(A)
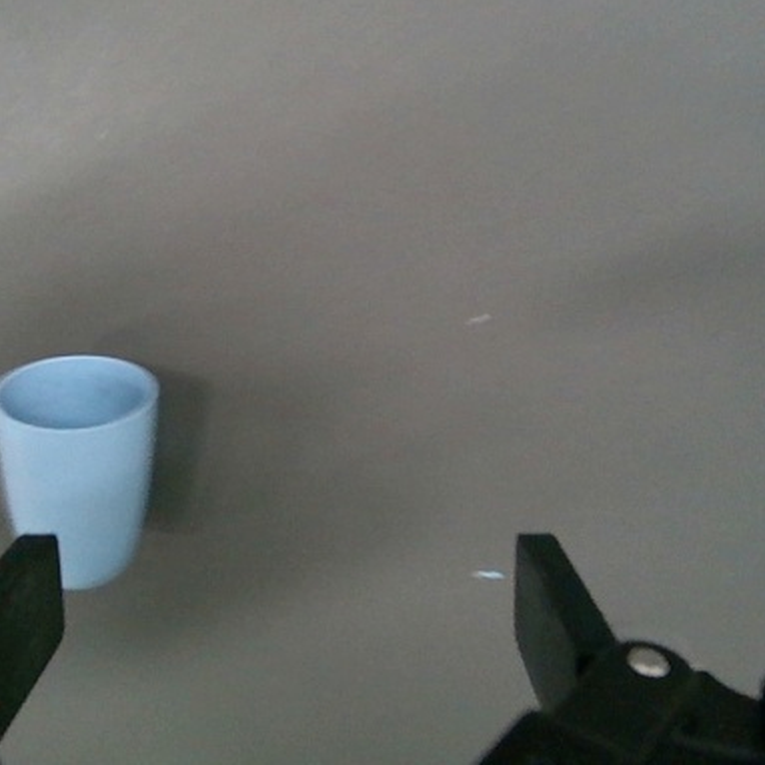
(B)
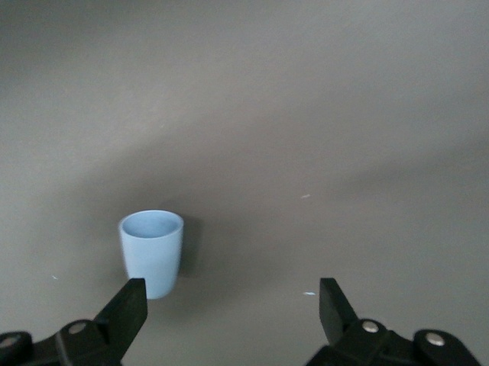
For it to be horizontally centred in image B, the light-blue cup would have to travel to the right.
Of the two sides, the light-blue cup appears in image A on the left.
